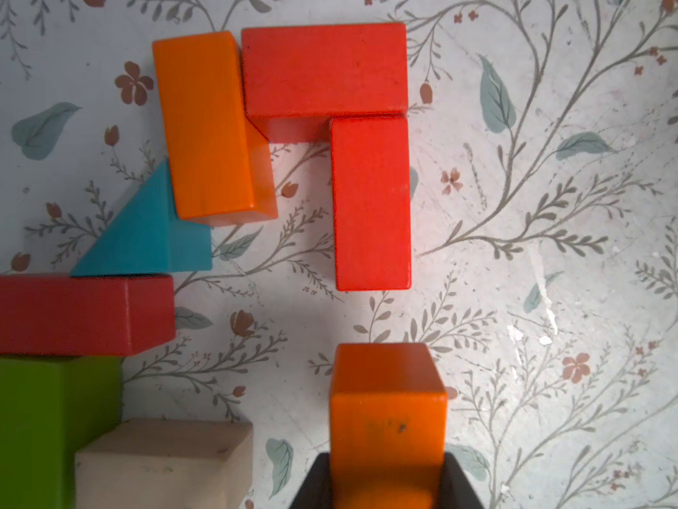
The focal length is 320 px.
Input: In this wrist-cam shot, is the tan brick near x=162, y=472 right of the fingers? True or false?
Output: False.
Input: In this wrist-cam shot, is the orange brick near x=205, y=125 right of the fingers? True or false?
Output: False.
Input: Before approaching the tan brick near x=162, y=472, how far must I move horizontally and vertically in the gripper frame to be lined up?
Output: Left by 0.087 meters; down by 0.030 meters.
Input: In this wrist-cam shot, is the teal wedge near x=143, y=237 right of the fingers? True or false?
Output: False.
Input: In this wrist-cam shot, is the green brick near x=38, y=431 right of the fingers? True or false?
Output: False.
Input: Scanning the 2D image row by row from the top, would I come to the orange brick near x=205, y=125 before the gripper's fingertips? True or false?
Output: True.
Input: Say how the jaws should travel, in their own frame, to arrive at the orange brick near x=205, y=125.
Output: Left by 0.065 meters; up by 0.084 meters; forward by 0.067 meters.
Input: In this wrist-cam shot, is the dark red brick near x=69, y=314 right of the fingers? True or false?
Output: False.
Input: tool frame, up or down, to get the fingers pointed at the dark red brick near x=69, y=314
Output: Up.
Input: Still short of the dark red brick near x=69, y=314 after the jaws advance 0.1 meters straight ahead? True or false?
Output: False.
